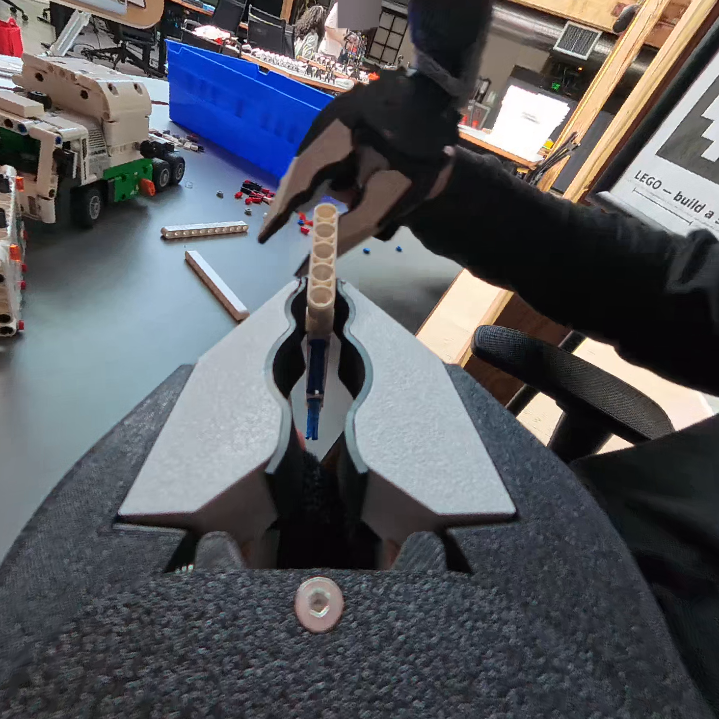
> closer one? the spot at (622, 196) / the spot at (436, 469)
the spot at (436, 469)
> How far into the scene is the spot at (540, 369), counting from the camera?
roughly 46.3 cm
> Seen from the camera, which is farther off, the spot at (104, 489) or the spot at (309, 524)?
the spot at (309, 524)
